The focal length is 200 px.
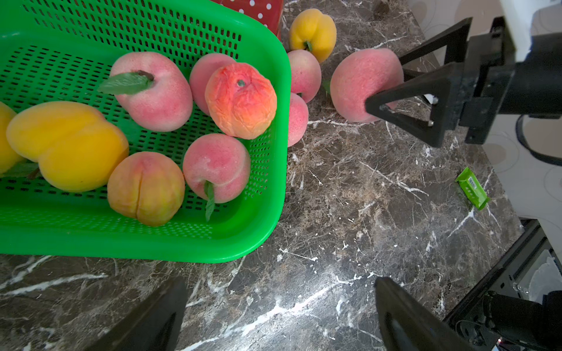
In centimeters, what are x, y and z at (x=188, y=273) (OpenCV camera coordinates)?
(-11.2, 11.4, 24.4)

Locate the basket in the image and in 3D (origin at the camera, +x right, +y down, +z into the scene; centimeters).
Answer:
(281, 170), at (0.3, -0.5, 20.9)

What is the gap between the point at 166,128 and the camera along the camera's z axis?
0.739 feet

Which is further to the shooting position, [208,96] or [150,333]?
[208,96]

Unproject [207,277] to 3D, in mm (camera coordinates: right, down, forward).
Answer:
(-90, 122, 250)

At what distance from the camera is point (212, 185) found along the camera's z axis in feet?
0.696

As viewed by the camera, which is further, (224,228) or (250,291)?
(250,291)

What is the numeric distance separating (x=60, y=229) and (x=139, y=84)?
5.44 inches

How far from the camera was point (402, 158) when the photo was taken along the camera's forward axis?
0.411m

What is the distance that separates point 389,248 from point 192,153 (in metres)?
0.349

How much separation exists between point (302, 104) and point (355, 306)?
294mm

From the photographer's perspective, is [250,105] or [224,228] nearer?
[250,105]

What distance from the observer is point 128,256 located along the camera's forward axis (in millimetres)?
150

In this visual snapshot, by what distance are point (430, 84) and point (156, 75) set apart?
0.264 meters

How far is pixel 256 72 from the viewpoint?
19.9 centimetres

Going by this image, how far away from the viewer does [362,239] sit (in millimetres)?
334

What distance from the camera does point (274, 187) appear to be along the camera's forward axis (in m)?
0.204

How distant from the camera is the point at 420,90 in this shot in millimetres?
170
